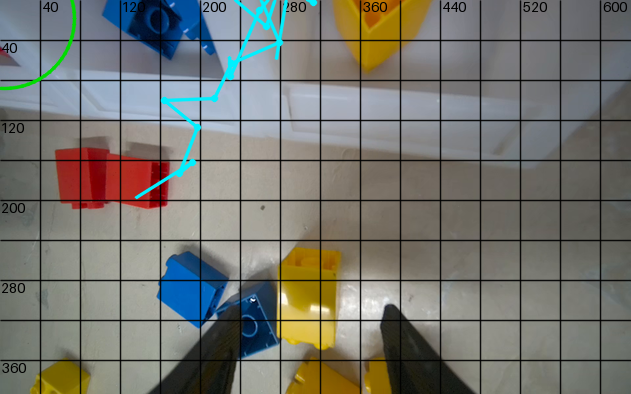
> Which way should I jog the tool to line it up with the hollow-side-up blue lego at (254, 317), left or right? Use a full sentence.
For alignment with the hollow-side-up blue lego at (254, 317), the direction of travel is left.
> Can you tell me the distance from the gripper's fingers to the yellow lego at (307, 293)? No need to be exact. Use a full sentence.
The separation between the fingertips and the yellow lego at (307, 293) measures 2 cm.
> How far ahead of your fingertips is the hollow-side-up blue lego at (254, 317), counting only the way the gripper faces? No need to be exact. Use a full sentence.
The fingertips would draw even with the hollow-side-up blue lego at (254, 317) after a forward move of 3 cm.
